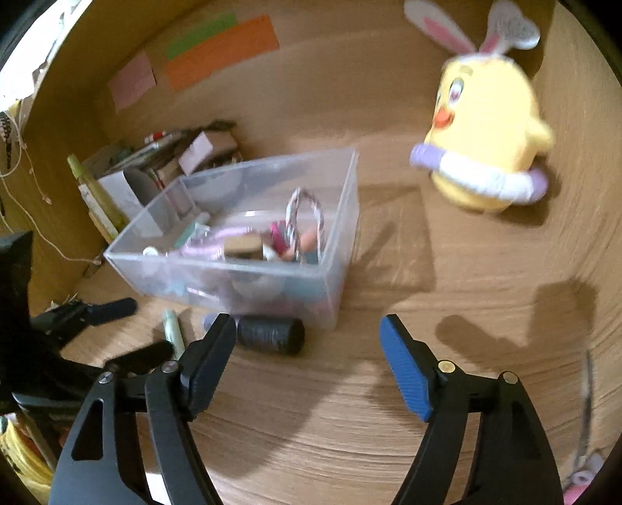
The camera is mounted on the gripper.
Q1. Camera-to-point <401, 375> range in inches? A rough figure will do. Leave out the unit.
A1. 3

Q2. depth from camera for point <160, 190>
[inches] A rough figure will do. Leave out the unit.
A2. 13

Q3. Give me the range from the camera to point <125, 369>. [inches] A rough figure will do. Leave out the unit.
A3. 4

